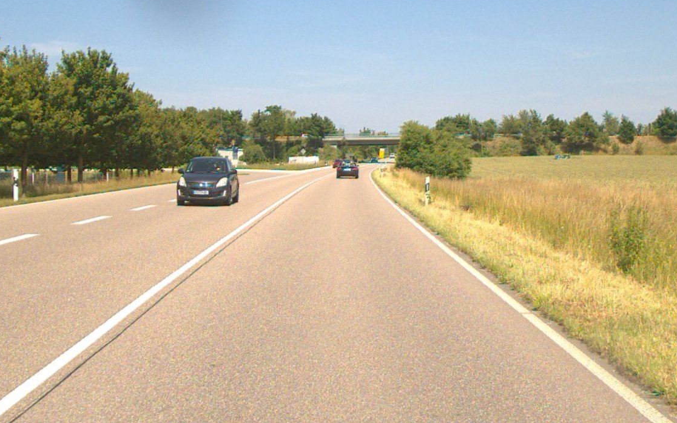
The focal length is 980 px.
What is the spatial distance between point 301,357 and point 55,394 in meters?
1.98

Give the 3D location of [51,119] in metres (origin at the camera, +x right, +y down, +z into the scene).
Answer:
(-13.78, -4.19, 47.16)

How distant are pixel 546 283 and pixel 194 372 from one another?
551 cm

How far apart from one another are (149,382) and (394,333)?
2.61m

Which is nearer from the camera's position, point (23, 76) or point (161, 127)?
point (23, 76)

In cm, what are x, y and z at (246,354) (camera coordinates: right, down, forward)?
(-72, 106, 774)

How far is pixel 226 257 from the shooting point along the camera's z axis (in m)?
15.0

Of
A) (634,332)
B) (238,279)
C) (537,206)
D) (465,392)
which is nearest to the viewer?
(465,392)

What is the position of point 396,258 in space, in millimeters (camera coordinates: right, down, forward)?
(899, 691, 15214)

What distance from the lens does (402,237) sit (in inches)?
755

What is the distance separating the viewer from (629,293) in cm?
1125

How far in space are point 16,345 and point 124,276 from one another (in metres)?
4.61

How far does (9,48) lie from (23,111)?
8.70ft

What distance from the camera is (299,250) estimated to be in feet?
53.6

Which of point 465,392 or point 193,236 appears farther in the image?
point 193,236

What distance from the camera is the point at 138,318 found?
9466 millimetres

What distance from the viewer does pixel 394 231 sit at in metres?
20.5

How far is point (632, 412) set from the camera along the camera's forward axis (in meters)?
6.11

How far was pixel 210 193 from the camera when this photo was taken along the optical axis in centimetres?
3229

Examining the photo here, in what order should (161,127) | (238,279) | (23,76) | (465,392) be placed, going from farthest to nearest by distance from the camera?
1. (161,127)
2. (23,76)
3. (238,279)
4. (465,392)

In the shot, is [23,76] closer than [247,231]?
No

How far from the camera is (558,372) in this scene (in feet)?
23.4

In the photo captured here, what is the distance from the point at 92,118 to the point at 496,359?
51.9 metres
